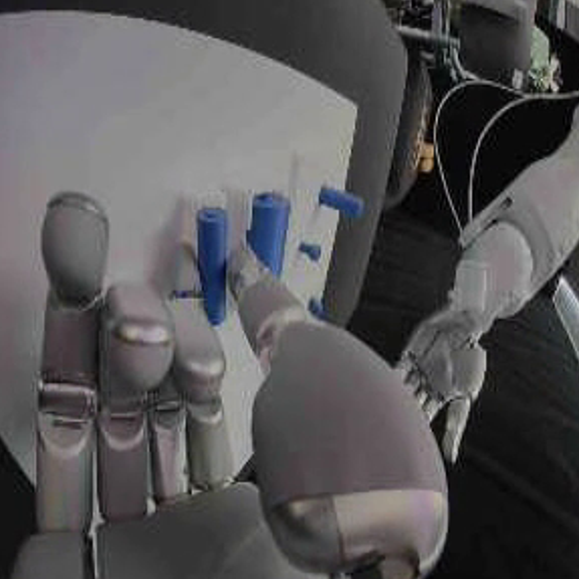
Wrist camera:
Operator: What's the range from the camera to point (23, 309), in cm? Format: JSON
Robot: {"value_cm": 6.9}
Operator: the depth at point (170, 144), in cm? Format: JSON
Robot: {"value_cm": 11.4}
Operator: Which one is deeper in the image, point (33, 277) or point (243, 101)? Format: JSON
Robot: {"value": "point (243, 101)"}
Operator: Verify: point (434, 253) has smaller depth from the camera than point (142, 210). Format: JSON
Robot: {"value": false}
Operator: Give the 3D distance separating point (47, 138) and point (142, 210). I need it in cm. Format: JSON
Robot: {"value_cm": 5.1}
Operator: How far is point (47, 138) from where the picture was taken, in cm? Format: JSON
Robot: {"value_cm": 6.4}
